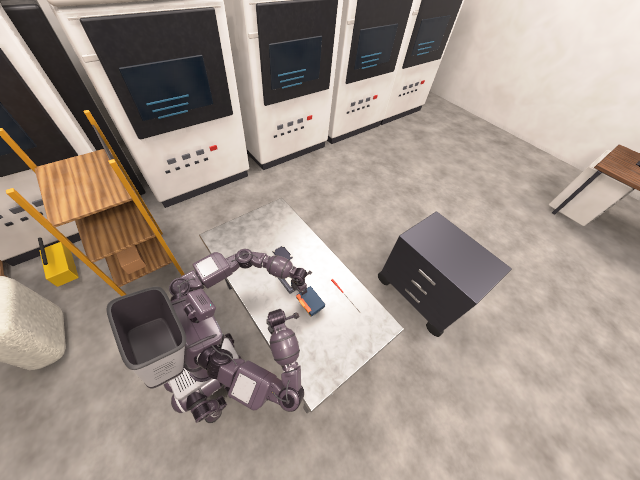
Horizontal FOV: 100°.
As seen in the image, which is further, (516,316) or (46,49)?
(516,316)

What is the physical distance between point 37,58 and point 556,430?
5226 millimetres

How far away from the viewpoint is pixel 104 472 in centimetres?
188.1

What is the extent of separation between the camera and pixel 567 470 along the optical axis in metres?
2.098

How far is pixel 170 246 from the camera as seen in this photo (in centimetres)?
305.1

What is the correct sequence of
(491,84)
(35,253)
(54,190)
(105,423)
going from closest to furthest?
(54,190)
(105,423)
(35,253)
(491,84)

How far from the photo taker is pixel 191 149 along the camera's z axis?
10.039 feet

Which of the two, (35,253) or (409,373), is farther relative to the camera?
(35,253)

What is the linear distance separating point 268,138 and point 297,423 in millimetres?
3211

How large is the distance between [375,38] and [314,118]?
1.254 m

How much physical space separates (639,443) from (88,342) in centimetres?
475.3

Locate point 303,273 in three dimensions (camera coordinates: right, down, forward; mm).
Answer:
(-96, 195, 1575)

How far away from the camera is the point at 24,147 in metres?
2.154

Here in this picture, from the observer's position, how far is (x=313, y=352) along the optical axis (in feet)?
5.462

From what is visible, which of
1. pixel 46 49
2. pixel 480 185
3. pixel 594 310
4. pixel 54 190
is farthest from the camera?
pixel 480 185

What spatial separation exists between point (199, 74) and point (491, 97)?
5.327m

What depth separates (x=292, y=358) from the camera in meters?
1.184

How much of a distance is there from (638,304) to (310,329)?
392.6 cm

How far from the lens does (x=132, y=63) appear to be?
222.6 cm

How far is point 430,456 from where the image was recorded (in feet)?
6.831

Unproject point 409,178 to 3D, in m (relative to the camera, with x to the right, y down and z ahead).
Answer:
(1.371, -0.942, 4.146)

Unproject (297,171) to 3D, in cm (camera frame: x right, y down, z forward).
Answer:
(-33.5, -102.0, 403.2)
